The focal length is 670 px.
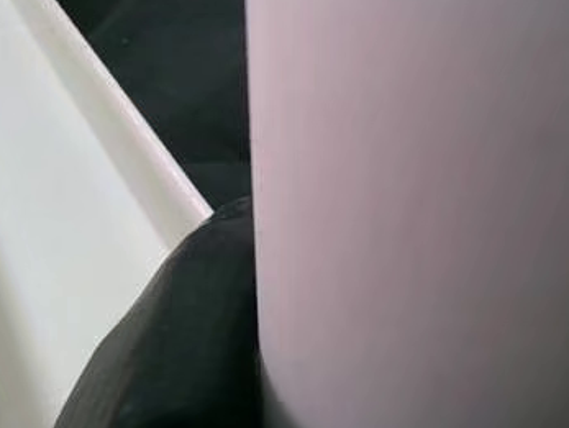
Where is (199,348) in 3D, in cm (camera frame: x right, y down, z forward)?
(-0.7, 1.1, 6.1)

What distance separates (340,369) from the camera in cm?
5.5

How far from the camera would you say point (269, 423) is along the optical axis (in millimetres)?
63

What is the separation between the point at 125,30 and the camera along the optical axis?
34.3 centimetres

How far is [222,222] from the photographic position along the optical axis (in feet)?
0.239

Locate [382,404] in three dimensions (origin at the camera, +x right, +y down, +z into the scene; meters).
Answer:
(0.008, 0.015, 0.055)

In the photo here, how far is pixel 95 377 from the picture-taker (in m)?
0.063

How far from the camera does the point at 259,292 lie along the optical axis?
0.199 feet

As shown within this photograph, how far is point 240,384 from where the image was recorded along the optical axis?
60 mm

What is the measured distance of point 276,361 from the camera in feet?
0.198

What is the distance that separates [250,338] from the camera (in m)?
0.063
